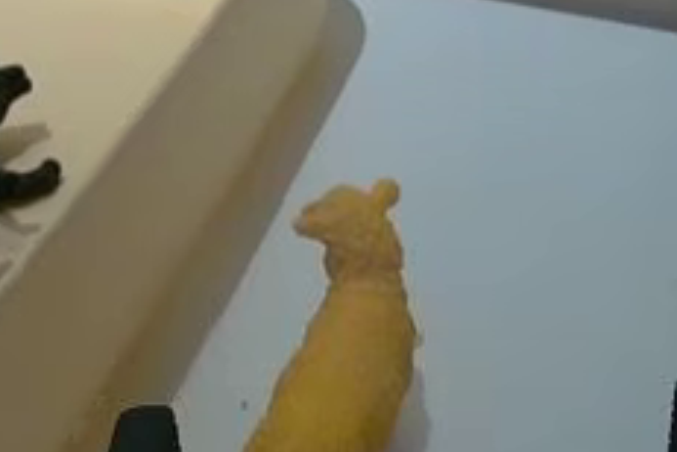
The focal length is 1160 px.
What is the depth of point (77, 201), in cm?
25.0
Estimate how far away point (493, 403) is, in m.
0.320
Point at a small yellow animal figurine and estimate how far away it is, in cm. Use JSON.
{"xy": [335, 385], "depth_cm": 25.0}
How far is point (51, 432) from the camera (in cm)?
27.0
